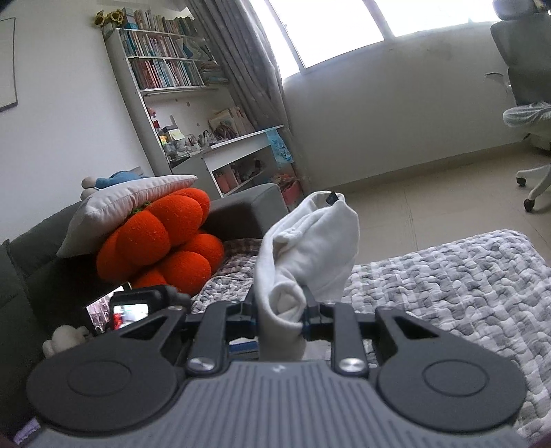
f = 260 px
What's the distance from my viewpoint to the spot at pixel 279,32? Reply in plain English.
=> The photo places the spot at pixel 279,32 at a depth of 1.67 m.
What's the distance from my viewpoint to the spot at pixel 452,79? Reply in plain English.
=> The photo places the spot at pixel 452,79 at a depth of 1.33 m.
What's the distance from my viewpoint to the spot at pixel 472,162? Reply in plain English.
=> The photo places the spot at pixel 472,162 at a depth of 1.52 m.
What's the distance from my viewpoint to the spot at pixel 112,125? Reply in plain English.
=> The photo places the spot at pixel 112,125 at a depth of 1.09 m.
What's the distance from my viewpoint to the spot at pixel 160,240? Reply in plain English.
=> The photo places the spot at pixel 160,240 at a depth of 0.53 m.
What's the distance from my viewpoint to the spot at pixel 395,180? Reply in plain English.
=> The photo places the spot at pixel 395,180 at a depth of 1.87 m.
